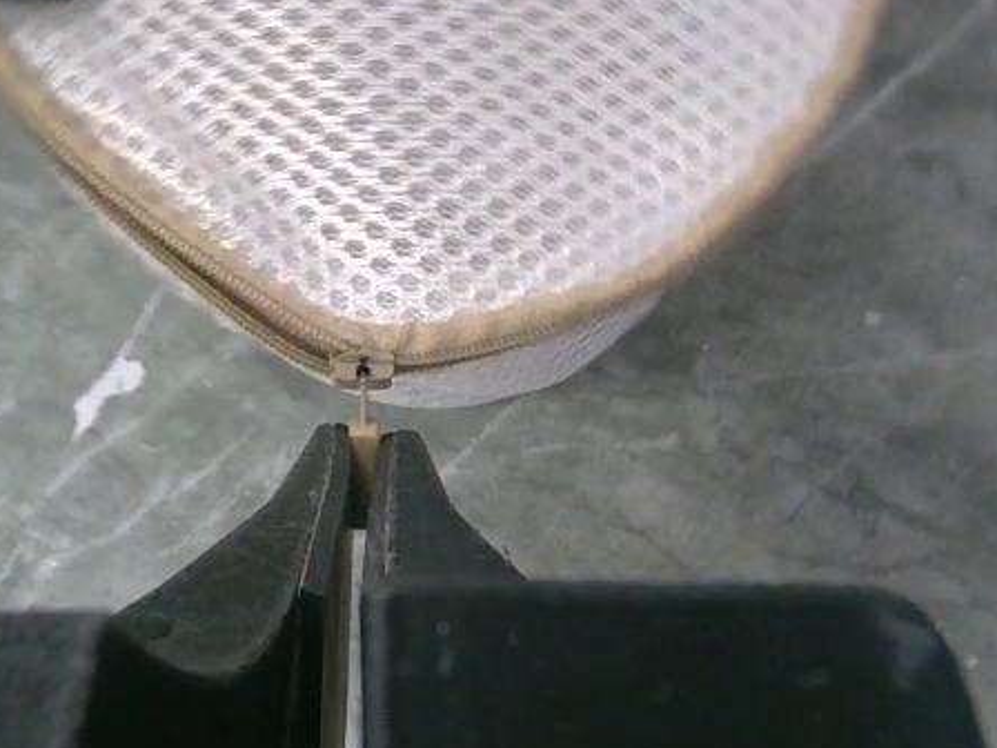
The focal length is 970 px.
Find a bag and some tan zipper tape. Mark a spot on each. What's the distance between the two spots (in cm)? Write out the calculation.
Bag: at (443, 65), depth ≈ 14.5 cm
Tan zipper tape: at (430, 346), depth ≈ 14.3 cm
Difference across the image ≈ 4.2 cm
Depth difference = 14.5 - 14.3 = 0.2 cm
Distance = sqrt(difference across the image^2 + depth difference^2) = sqrt(4.2^2 + 0.2^2) = 4.2 cm
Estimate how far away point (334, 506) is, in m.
0.109
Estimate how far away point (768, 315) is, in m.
0.288
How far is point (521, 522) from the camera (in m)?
0.289
